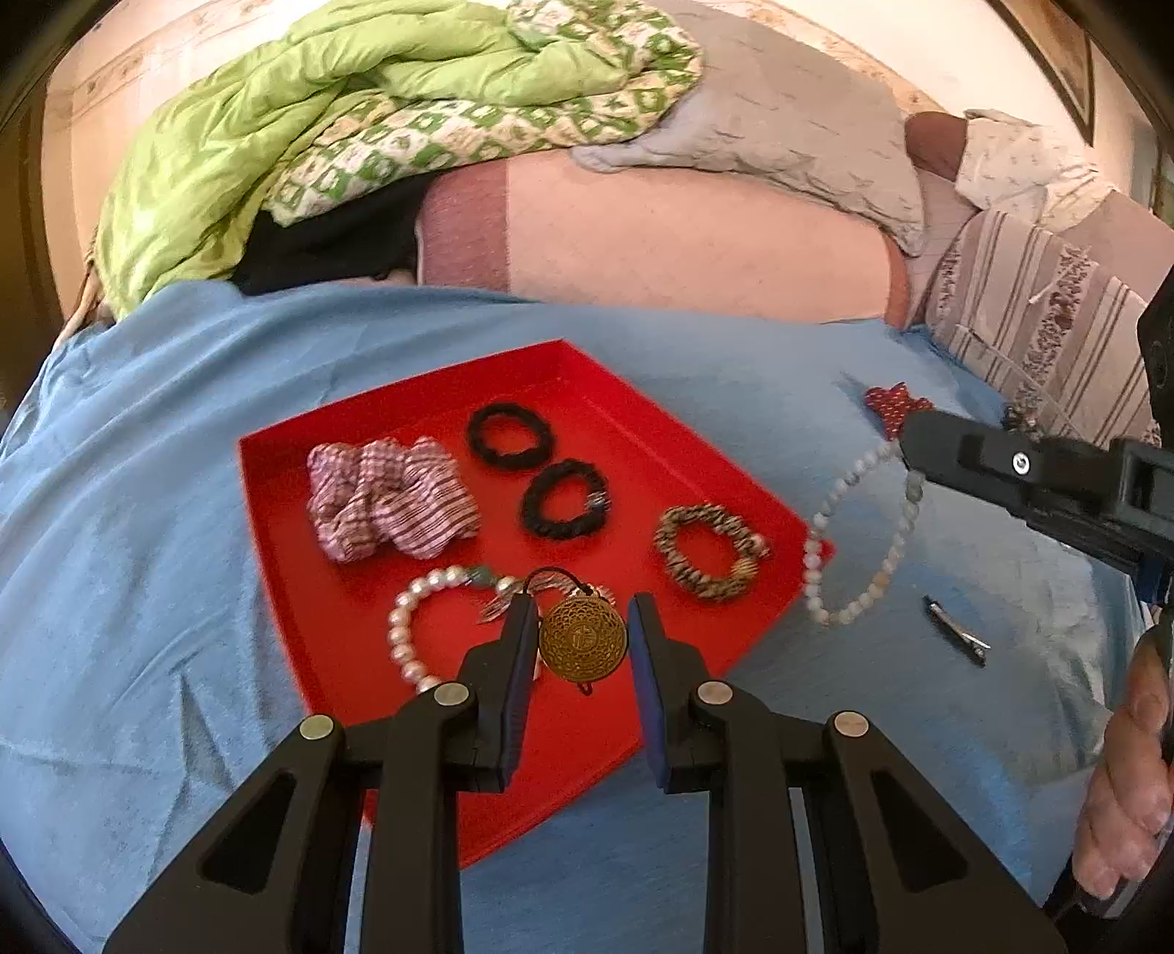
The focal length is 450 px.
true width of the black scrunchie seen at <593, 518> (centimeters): 4.5
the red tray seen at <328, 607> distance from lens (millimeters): 178
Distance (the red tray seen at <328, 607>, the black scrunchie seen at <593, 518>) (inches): 5.4
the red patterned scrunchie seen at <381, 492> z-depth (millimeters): 197
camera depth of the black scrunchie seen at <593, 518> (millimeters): 229
